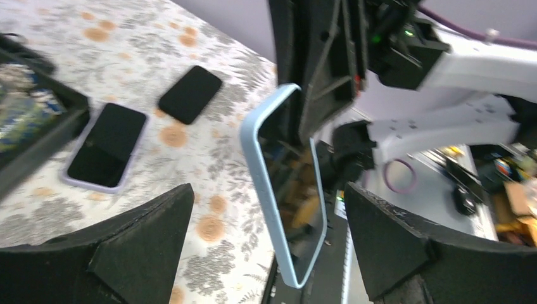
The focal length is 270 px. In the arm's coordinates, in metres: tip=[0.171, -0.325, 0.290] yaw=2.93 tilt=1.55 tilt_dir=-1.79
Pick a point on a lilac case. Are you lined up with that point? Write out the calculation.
Lilac case: at (66, 178)
Where the gripper would land if lowered vertically: (177, 292)
Gap right in the image ≈ -0.170 m
Gap up in the image ≈ 0.116 m
Image right, in the arm's axes = (cos(yaw), sin(yaw)) = (cos(2.93), sin(2.93)) = (-0.978, 0.210)
Image up, in the arm's axes = (-sin(yaw), cos(yaw)) = (-0.210, -0.978)
Move = gap right × image right + gap up × image up = -0.170 × (-0.978, 0.210) + 0.116 × (-0.210, -0.978) = (0.142, -0.149) m
Goal = tip + move = (0.171, -0.325) + (0.142, -0.149) = (0.313, -0.474) m
Length of the move = √(0.142² + (-0.149)²) = 0.206 m
Lined up (within 0.02 m)? 0.206 ≥ 0.02, so no
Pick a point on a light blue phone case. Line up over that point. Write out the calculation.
Light blue phone case: at (256, 117)
Where the gripper would land if lowered vertically: (177, 292)
Gap right in the image ≈ -0.014 m (measured parallel to the ground, though from here the point appears right of the landing spot)
Gap up in the image ≈ 0.033 m
Image right, in the arm's axes = (cos(yaw), sin(yaw)) = (cos(2.93), sin(2.93)) = (-0.978, 0.210)
Image up, in the arm's axes = (-sin(yaw), cos(yaw)) = (-0.210, -0.978)
Move = gap right × image right + gap up × image up = -0.014 × (-0.978, 0.210) + 0.033 × (-0.210, -0.978) = (0.007, -0.035) m
Goal = tip + move = (0.171, -0.325) + (0.007, -0.035) = (0.178, -0.360) m
Length of the move = √(0.007² + (-0.035)²) = 0.036 m
Lined up before the move (within 0.02 m)? 0.036 ≥ 0.02, so no
